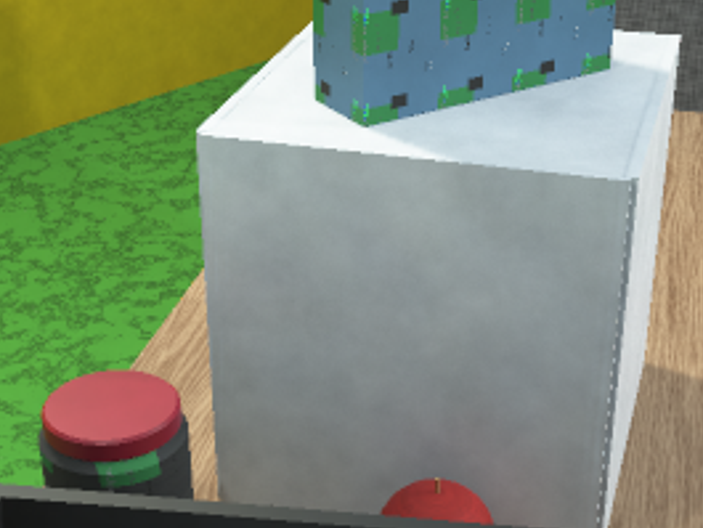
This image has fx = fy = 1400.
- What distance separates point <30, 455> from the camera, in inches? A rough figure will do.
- It's 85 inches away.
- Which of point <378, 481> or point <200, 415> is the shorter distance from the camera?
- Point <378, 481>, by the look of it.
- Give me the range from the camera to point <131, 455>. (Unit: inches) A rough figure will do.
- Depth: 31 inches.
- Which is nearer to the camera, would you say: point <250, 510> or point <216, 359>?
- Point <250, 510>, I think.
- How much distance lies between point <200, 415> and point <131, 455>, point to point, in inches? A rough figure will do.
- Estimated: 10 inches.
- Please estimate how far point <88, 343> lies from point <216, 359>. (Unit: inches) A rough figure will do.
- It comes to 65 inches.
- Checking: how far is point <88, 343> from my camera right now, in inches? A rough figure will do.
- It's 98 inches away.
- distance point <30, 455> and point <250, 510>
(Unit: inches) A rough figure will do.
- The distance is about 60 inches.
